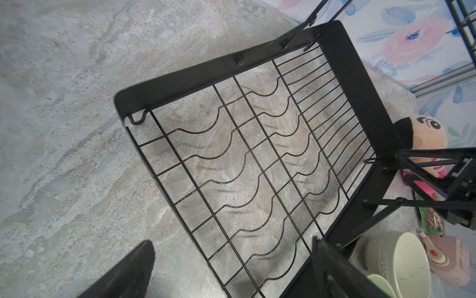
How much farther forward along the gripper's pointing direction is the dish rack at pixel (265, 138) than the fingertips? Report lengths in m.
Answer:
Roughly 0.188m.
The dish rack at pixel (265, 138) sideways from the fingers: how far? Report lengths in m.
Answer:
For the dish rack at pixel (265, 138): 0.050m right.
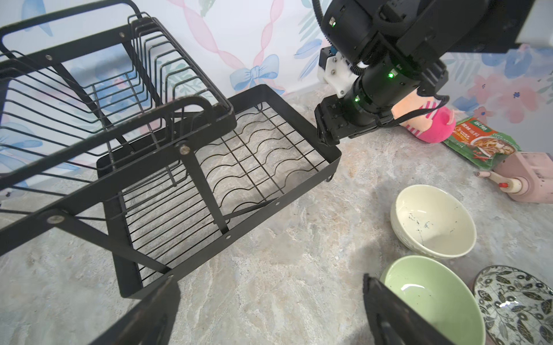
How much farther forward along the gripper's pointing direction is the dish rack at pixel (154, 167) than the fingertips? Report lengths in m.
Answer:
Roughly 0.089m.
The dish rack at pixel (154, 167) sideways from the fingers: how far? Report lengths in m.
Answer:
For the dish rack at pixel (154, 167): 0.101m left.
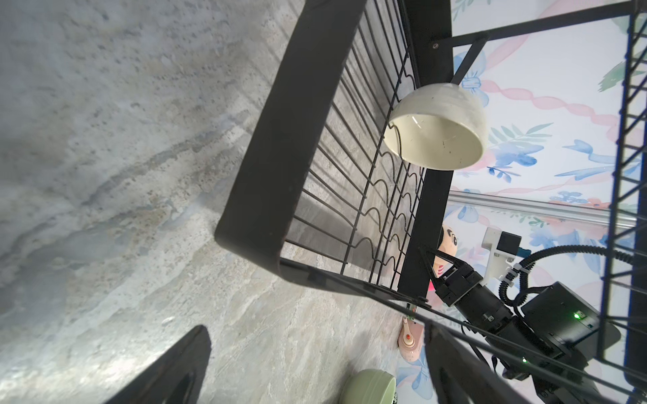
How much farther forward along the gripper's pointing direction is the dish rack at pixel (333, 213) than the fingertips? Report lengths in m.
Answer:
Roughly 0.154m.
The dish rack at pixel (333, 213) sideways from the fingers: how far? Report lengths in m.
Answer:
For the dish rack at pixel (333, 213): 0.016m right.
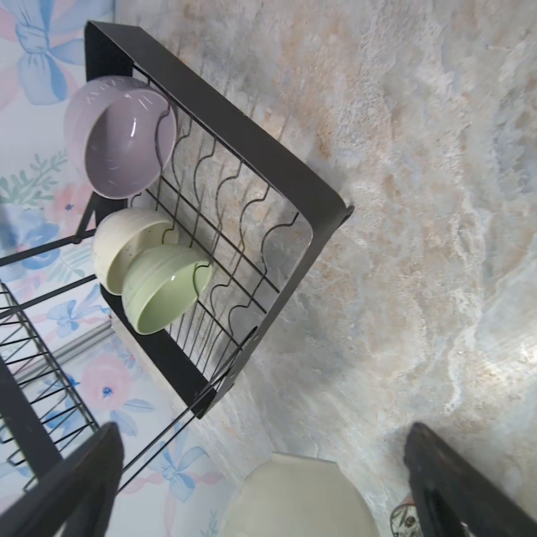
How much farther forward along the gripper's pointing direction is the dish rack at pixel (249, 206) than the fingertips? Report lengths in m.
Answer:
Roughly 0.265m.
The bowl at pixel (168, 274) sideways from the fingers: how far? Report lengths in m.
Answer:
For the bowl at pixel (168, 274): 0.110m left.
